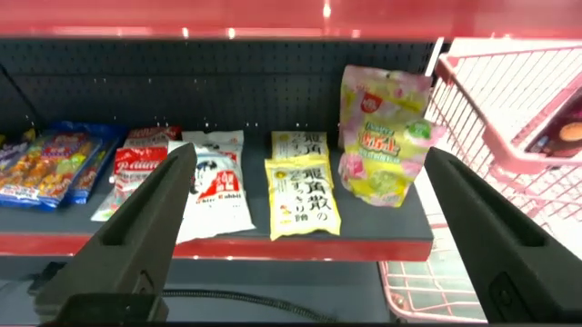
Prompt: I'd like to know the width of the snack packets. In mm, please. Just the number.
Response: 101

Prompt: Range to the snack packets in mm? Just the number.
Response: 491

